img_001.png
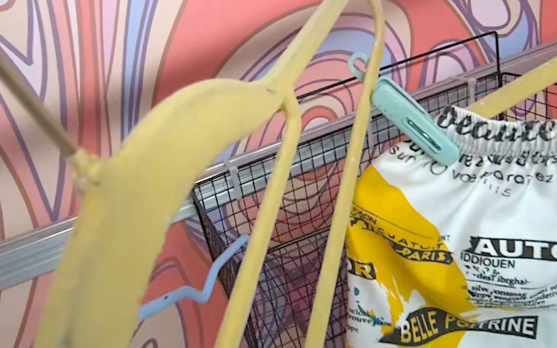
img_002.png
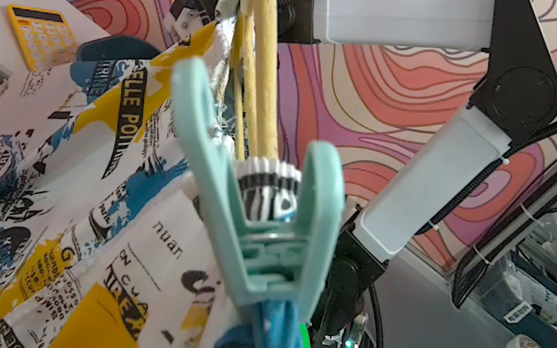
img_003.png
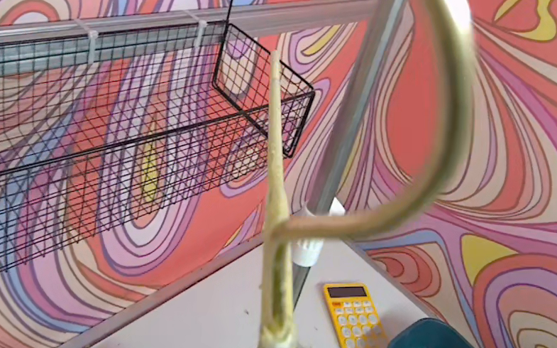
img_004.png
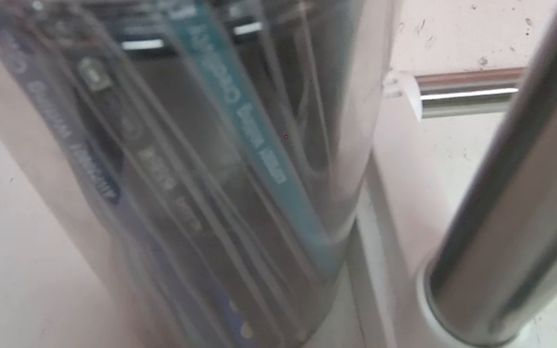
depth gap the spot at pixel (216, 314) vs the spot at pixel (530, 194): 5.0cm
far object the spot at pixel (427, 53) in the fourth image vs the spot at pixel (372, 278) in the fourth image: The spot at pixel (427, 53) in the fourth image
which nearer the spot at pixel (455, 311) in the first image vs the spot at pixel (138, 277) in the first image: The spot at pixel (138, 277) in the first image
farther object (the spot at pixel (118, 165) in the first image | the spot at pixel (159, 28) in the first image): The spot at pixel (159, 28) in the first image
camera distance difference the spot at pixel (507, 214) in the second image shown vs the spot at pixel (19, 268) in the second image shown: 56.7cm
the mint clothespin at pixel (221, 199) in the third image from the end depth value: 8.6cm
